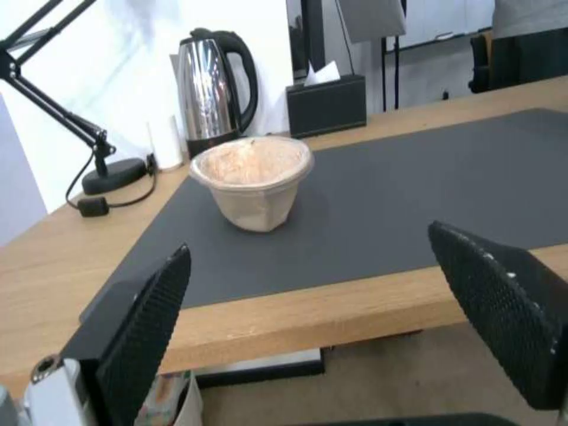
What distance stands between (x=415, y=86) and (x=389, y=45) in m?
0.40

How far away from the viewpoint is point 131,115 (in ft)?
2.92

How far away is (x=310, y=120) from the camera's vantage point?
2.511ft

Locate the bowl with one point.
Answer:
(253, 180)

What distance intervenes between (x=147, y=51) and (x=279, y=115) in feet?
1.35

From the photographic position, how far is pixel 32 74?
34.05 inches

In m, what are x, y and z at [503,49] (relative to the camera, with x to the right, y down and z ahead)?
(0.832, -0.479, 1.085)

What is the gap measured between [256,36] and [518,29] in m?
0.92

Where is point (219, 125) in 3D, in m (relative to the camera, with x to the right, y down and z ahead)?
(-0.169, -0.179, 0.749)

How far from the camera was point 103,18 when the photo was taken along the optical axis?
815 millimetres

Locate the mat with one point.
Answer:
[414,189]

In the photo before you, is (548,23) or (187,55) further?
(548,23)

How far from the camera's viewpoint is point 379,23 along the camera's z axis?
1743 mm

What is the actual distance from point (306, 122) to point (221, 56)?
0.26 m

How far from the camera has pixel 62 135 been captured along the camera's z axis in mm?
924

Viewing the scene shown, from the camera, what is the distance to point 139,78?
859mm

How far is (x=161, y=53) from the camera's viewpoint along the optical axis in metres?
0.83
